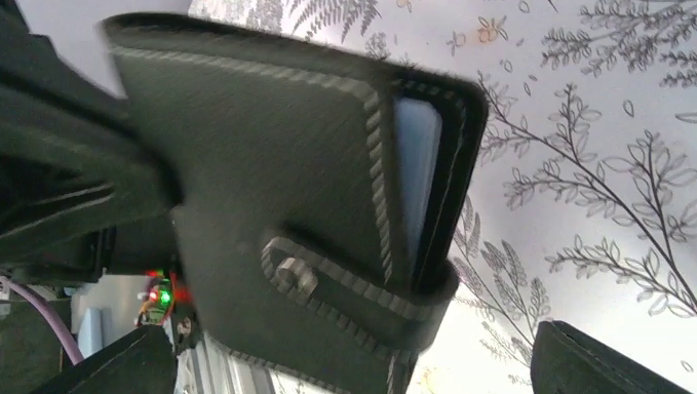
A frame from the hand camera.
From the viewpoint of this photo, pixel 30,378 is 1886 mm away.
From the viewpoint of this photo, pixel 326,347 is 115 mm away.
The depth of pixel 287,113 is 82 mm.
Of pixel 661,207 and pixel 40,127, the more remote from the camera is pixel 661,207.
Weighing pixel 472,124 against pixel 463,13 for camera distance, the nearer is pixel 472,124.
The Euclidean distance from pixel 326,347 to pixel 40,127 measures 89 mm.
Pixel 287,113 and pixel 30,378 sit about 2391 mm from each other.
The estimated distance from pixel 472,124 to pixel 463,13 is 136 mm.
